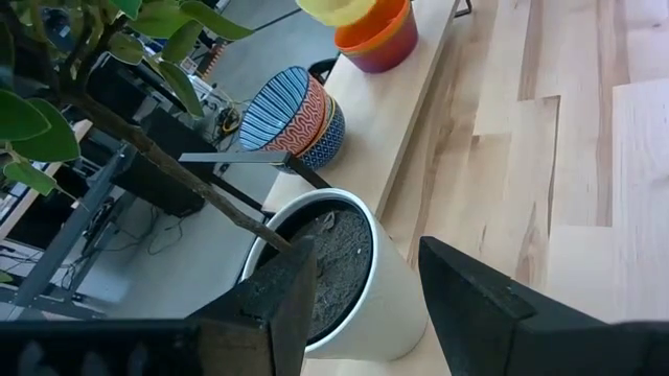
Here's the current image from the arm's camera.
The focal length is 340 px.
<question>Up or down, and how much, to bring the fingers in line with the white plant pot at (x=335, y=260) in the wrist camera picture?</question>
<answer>Moving 0.089 m down aligns it.</answer>
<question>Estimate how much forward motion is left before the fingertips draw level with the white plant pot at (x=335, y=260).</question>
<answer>Roughly 0.139 m ahead of the tips.</answer>
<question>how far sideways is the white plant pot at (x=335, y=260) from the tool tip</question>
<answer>0.013 m left, roughly.</answer>
